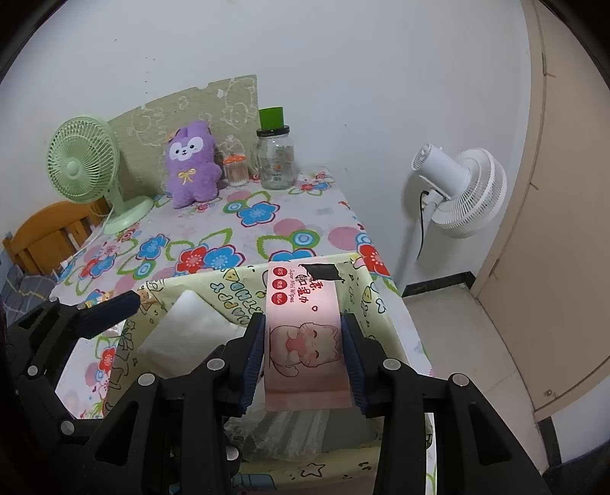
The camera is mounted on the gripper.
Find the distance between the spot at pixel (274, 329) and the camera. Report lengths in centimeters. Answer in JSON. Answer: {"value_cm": 11.5}
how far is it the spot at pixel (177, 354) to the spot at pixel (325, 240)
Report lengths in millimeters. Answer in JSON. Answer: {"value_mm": 278}
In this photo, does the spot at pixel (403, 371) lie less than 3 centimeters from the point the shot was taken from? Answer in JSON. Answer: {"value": false}
